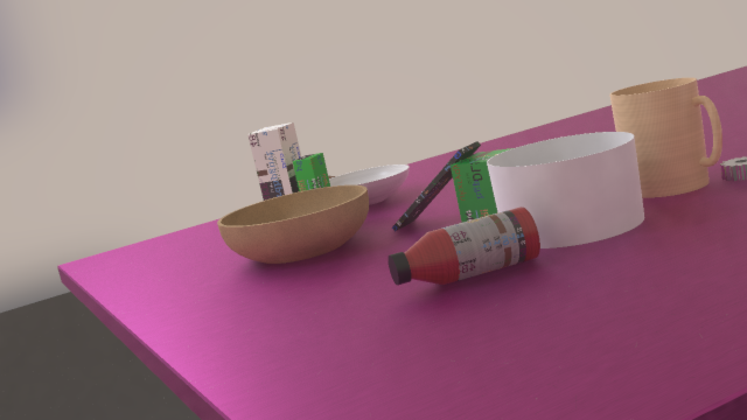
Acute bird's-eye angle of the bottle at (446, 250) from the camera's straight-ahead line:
77 deg
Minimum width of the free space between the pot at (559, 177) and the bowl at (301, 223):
18 cm
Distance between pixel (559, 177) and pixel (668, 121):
19 cm
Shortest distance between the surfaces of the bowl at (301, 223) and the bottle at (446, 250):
21 cm
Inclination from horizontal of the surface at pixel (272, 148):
90 deg
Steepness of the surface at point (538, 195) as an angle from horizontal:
88 deg
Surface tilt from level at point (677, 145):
89 deg
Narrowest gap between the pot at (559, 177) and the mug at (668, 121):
4 cm
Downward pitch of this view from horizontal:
11 deg
